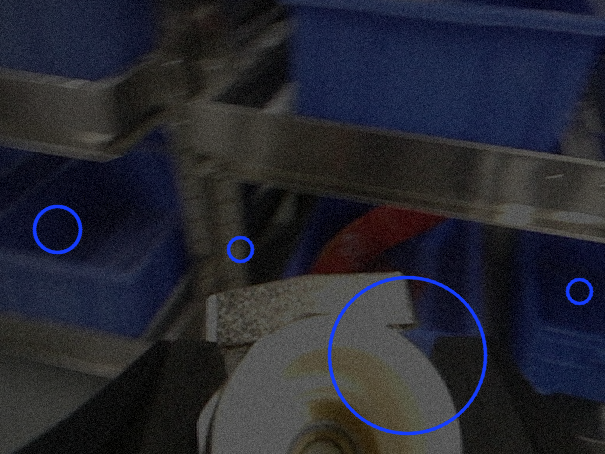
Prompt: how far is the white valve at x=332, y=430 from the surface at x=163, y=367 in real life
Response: Approx. 3.2 cm.

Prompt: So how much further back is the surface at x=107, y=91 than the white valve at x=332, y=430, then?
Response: Approx. 64.8 cm.

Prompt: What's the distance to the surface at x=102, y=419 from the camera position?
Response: Approx. 8.6 cm.

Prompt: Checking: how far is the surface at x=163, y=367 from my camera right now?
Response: Approx. 10.4 cm.

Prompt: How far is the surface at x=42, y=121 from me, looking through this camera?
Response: Approx. 78.9 cm.

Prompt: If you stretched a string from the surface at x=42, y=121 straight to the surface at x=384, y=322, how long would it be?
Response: Approx. 78.1 cm.

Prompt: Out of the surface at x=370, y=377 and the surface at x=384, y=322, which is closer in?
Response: The surface at x=370, y=377.

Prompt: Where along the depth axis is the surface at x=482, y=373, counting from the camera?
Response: Approx. 9.9 cm.

